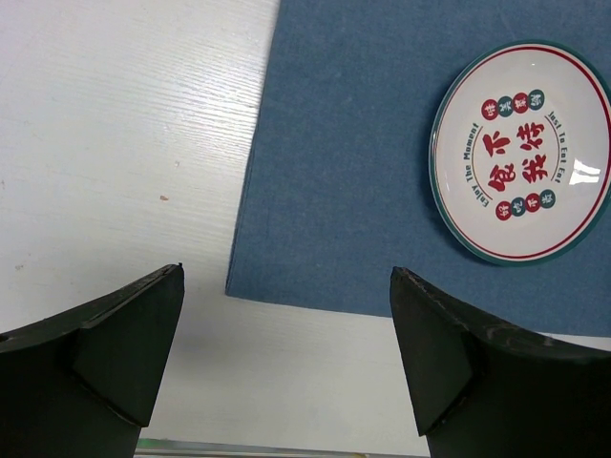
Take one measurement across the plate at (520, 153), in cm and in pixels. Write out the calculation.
Actual size ≈ 19.6 cm
Edges: (520, 42), (520, 263)
Size in pixels = 263 - 42 = 221 px
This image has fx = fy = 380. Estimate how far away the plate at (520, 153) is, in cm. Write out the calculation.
Depth = focal length * actual size / size in pixels = 380 * 19.6 / 221 = 33.7 cm
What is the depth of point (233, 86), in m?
0.297
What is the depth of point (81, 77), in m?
0.276
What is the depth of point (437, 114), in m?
0.317
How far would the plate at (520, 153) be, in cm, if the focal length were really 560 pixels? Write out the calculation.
Depth = focal length * actual size / size in pixels = 560 * 19.6 / 221 = 49.7 cm
